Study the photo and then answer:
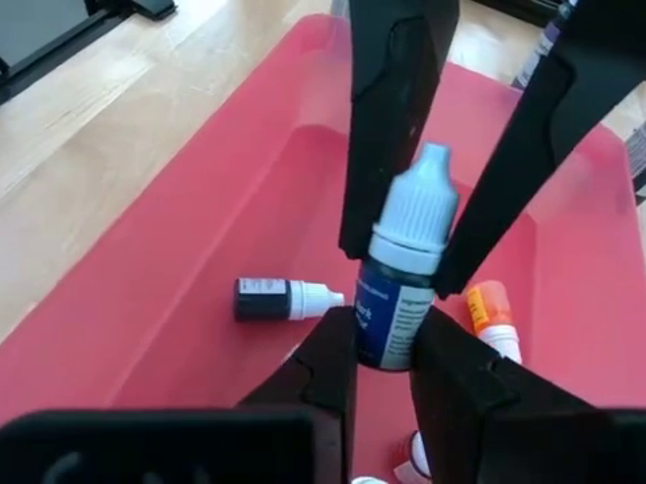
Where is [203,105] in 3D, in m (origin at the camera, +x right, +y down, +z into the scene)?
(-0.074, -0.086, 0.275)

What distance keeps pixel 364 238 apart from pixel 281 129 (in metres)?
0.187

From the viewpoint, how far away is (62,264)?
0.194 metres

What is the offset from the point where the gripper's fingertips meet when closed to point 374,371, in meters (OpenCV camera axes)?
(0.009, 0.038, 0.081)

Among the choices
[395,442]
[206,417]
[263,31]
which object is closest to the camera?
[206,417]

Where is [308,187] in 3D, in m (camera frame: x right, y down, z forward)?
(-0.008, -0.031, 0.247)

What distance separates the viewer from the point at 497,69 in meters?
0.379

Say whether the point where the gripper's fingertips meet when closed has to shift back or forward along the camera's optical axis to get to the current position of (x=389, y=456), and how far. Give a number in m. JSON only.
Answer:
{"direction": "forward", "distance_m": 0.061}

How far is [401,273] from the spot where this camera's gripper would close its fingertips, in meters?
0.031

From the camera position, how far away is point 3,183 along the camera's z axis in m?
0.213

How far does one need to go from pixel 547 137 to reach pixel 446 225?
0.072 ft

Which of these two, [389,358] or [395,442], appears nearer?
[389,358]

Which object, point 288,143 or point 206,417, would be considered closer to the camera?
point 206,417

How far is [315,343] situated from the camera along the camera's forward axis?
0.261 feet

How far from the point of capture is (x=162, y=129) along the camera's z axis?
255 millimetres

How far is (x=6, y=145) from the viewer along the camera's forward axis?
22.6 cm

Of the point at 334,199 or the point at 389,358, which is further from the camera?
the point at 334,199

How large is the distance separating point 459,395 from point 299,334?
0.132m

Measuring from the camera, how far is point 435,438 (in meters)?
0.079

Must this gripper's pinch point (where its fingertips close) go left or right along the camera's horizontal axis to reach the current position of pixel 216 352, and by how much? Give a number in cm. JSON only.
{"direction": "left", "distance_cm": 5.9}

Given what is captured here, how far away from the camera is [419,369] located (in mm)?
87

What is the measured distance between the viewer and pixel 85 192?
0.218 meters

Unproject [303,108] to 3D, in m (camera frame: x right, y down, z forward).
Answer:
(-0.012, -0.083, 0.271)

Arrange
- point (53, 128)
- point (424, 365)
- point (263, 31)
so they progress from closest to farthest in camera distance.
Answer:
1. point (424, 365)
2. point (53, 128)
3. point (263, 31)

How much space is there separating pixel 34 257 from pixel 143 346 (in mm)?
66

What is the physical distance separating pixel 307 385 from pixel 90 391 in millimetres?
126
